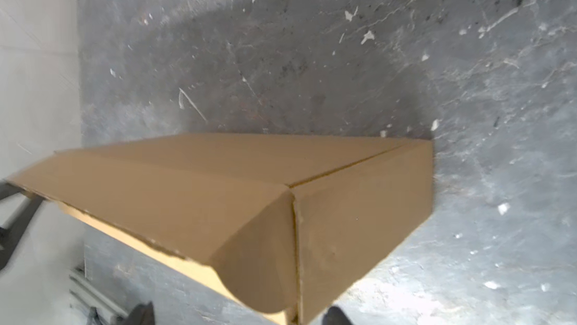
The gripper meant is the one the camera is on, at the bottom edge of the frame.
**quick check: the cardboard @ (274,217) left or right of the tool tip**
Right.

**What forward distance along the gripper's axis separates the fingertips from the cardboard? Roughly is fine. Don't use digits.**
Four centimetres.

